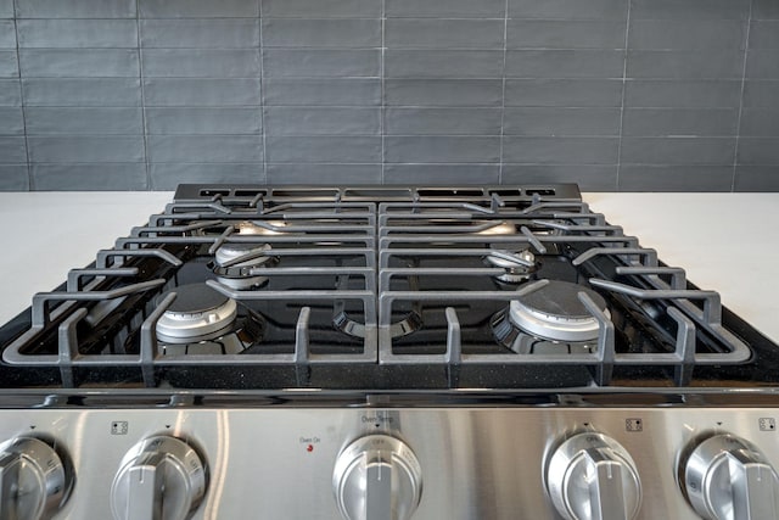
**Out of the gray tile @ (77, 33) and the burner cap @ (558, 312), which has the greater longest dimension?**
gray tile

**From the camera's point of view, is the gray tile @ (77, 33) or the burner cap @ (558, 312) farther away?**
gray tile

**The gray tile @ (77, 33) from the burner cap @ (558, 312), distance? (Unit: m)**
1.07

